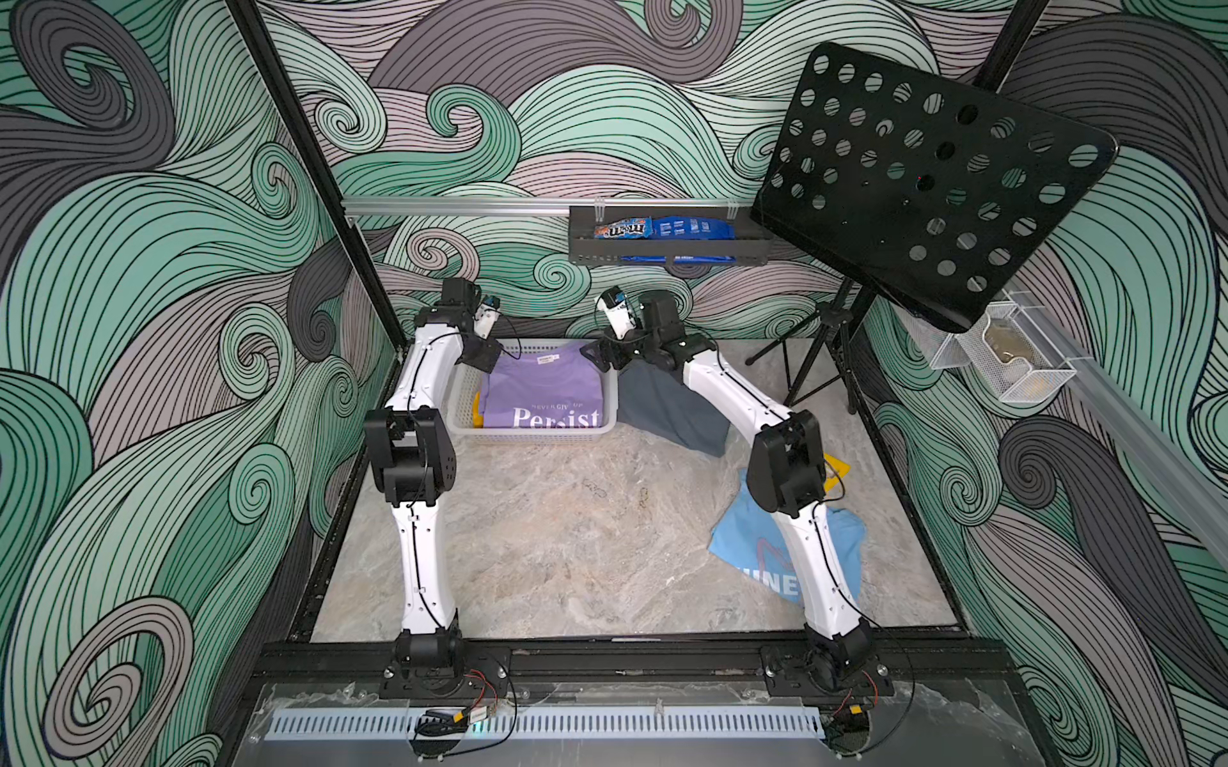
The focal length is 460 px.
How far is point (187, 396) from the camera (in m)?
0.633
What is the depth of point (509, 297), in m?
1.186
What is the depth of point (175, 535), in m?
0.613
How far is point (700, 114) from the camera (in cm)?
85.0
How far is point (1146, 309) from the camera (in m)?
0.575
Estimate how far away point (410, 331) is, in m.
1.258
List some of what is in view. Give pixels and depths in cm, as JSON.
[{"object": "black vertical frame post", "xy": [275, 62], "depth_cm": 76.6}, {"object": "black perforated music stand", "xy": [900, 178], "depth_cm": 66.0}, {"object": "black base rail", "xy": [474, 669], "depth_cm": 74.0}, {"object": "white perforated cable duct", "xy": [276, 724], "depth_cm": 70.2}, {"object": "blue candy packet", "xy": [682, 227], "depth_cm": 93.7}]
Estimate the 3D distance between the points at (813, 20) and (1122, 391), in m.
0.701
